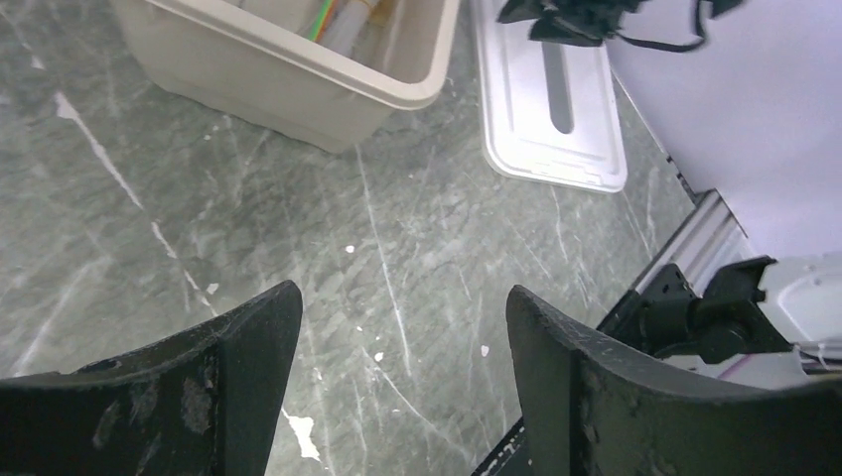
Direction to move the gripper sideways, away from the beige bin near <229, 59>: right.
The gripper backs away from the white lid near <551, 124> by moving to the left.
Relative to the white lid, the beige bin near <229, 59> in camera depth is closer.
